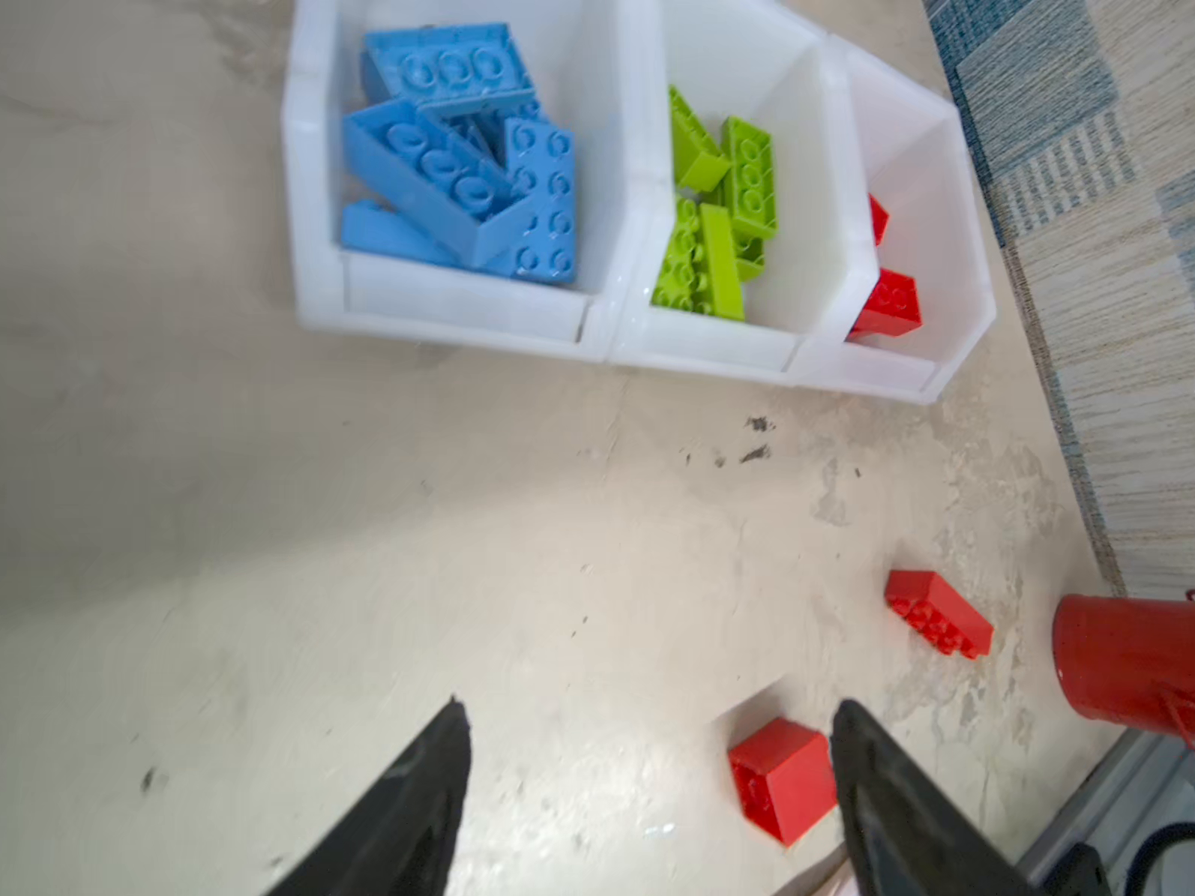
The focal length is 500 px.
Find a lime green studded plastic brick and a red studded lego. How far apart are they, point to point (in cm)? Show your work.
Lime green studded plastic brick: pixel (750, 204), depth ≈ 29.6 cm
Red studded lego: pixel (920, 594), depth ≈ 30.9 cm
Gap in the image plane ≈ 24.3 cm
Depth gap = 30.9 - 29.6 = 1.3 cm
Straight-line distance = √(gap in the image plane² + depth gap²) = √(24.3² + 1.3²) = 24.3 cm
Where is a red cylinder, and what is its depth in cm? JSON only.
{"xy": [1160, 666], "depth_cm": 35.3}
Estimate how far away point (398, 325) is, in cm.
19.4
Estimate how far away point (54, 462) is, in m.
0.167
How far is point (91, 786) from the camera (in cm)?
15.7
